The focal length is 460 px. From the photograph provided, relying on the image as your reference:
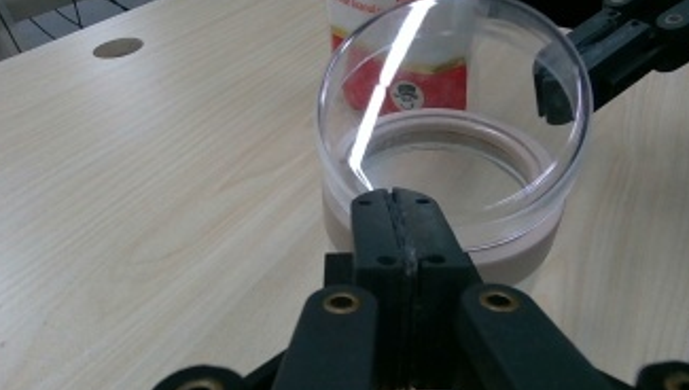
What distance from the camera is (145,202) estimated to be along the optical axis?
289 millimetres

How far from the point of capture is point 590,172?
0.975ft

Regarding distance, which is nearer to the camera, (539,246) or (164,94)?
(539,246)

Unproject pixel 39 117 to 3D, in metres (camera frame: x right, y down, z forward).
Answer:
(-0.244, -0.062, 0.370)

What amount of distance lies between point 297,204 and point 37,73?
320 mm

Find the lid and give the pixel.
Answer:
(456, 68)

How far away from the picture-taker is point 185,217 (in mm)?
278

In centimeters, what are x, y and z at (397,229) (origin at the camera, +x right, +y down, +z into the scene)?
(1.1, 0.7, 9.4)

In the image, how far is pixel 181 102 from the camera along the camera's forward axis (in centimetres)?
38.1

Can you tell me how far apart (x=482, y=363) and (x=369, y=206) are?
0.054 metres

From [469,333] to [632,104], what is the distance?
14.55 inches

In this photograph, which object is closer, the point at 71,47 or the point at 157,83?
the point at 157,83

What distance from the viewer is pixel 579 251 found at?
247 mm

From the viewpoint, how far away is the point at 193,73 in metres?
0.422

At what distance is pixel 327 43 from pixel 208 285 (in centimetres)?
30.3

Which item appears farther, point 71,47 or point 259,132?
point 71,47

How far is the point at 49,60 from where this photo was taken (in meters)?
0.452

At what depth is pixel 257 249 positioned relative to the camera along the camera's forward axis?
256 mm
